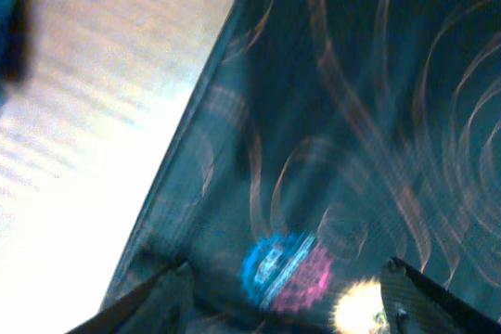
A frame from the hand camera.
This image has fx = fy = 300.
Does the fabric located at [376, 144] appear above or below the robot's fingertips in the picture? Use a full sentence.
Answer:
The fabric located at [376, 144] appears above the robot's fingertips in the picture.
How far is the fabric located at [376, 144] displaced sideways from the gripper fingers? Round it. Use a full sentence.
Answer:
Centering the tool tip on the fabric located at [376, 144] calls for a sideways translation of 0.03 m to the right.
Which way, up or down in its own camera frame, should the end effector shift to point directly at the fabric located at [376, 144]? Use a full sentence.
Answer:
In the wrist camera frame, the gripper points at the fabric located at [376, 144] by going up.
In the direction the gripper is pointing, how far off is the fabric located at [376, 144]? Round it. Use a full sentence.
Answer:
In the pointing direction, the distance still to close between the jaws and the fabric located at [376, 144] is 0.04 m.
